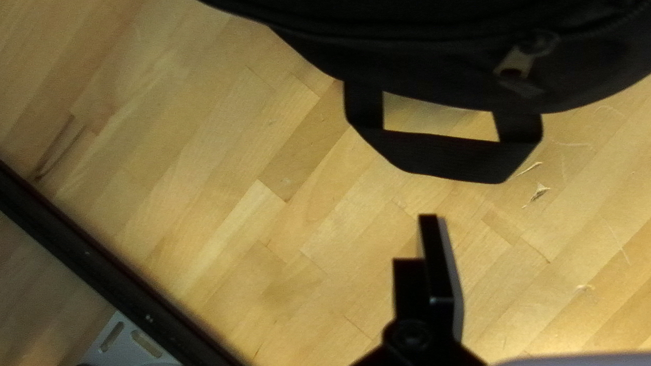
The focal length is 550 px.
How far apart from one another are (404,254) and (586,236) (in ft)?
0.403

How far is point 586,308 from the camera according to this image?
35.9 centimetres

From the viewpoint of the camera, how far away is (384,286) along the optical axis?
0.385 metres

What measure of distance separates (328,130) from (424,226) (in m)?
0.253

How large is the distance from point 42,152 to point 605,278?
1.356ft

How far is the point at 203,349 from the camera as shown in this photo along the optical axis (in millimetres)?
407

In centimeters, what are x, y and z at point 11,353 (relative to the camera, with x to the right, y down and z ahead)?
(-24.5, 13.4, 44.7)

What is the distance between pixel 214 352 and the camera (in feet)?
1.340

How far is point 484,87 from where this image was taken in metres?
0.276

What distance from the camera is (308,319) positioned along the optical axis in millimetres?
399

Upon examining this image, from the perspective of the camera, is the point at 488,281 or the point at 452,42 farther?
the point at 488,281

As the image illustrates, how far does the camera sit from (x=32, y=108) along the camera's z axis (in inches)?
16.70

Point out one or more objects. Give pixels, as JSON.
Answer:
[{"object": "loop handle", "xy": [445, 156]}]

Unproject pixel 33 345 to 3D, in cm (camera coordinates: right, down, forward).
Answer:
(-22.6, 12.7, 44.2)

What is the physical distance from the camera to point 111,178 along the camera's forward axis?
418mm

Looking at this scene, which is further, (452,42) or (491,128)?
(491,128)

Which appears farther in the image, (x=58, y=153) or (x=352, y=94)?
(x=58, y=153)

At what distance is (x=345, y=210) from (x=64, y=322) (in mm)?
236
